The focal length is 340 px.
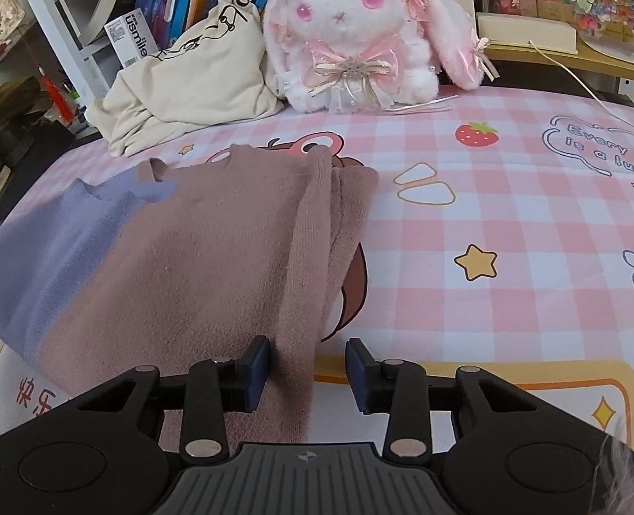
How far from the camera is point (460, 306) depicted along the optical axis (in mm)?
171

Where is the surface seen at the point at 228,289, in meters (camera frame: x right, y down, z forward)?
(-0.045, 0.016, 0.172)

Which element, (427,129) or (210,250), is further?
(427,129)

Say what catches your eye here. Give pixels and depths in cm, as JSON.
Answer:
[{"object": "pink cloth", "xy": [527, 234], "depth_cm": 18.7}]

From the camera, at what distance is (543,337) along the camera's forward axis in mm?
146

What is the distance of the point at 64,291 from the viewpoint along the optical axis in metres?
0.20

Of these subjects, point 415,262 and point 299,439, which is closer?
point 299,439

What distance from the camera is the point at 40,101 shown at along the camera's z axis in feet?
1.81

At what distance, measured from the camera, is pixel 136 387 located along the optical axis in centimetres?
7.4

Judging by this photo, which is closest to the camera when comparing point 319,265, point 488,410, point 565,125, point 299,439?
point 488,410

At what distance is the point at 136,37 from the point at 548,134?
54.1cm

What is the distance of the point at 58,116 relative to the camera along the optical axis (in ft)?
1.94

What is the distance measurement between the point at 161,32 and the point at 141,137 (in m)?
0.20

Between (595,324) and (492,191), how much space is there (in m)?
0.12

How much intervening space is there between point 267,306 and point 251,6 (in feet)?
1.39

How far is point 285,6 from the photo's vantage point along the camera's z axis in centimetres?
26.4

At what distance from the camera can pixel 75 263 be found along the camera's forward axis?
0.709 feet

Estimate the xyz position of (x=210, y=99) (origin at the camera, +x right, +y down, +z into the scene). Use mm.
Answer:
(-128, -193, 380)
